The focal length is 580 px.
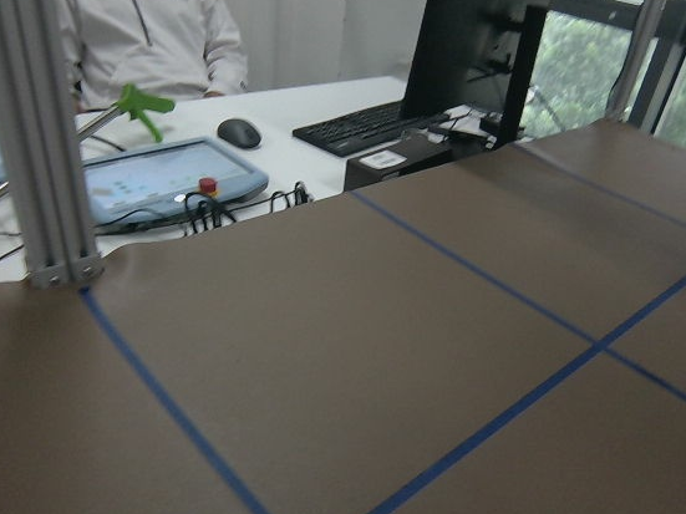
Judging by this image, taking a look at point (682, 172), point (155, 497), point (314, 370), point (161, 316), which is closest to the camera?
point (155, 497)

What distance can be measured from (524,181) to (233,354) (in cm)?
61.1

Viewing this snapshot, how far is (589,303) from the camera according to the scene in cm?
66.8

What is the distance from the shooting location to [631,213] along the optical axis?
888mm

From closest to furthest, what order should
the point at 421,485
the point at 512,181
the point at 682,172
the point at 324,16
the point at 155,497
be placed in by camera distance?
the point at 155,497
the point at 421,485
the point at 512,181
the point at 682,172
the point at 324,16

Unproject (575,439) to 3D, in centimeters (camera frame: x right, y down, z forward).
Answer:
(20.0, 15.7, 49.1)

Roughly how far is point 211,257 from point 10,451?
290 mm

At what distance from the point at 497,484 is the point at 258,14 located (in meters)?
2.373

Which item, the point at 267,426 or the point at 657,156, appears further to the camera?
the point at 657,156

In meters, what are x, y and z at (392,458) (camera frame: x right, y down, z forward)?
(0.039, 0.159, 0.452)

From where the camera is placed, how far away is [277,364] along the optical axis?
524mm

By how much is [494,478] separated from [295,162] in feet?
2.703

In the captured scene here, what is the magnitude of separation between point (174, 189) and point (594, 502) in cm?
74.2

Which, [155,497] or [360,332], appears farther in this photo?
[360,332]

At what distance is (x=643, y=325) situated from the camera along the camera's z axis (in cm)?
64.3

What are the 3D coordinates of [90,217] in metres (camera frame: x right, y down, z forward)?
(-0.244, -0.038, 0.562)

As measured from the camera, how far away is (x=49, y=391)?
1.532 feet

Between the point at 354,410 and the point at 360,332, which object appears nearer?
the point at 354,410

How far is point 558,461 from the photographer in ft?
1.539

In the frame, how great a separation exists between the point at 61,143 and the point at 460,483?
0.439 metres

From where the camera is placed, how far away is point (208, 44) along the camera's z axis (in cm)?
186.6

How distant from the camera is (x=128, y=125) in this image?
3.929ft

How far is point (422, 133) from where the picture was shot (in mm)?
1233
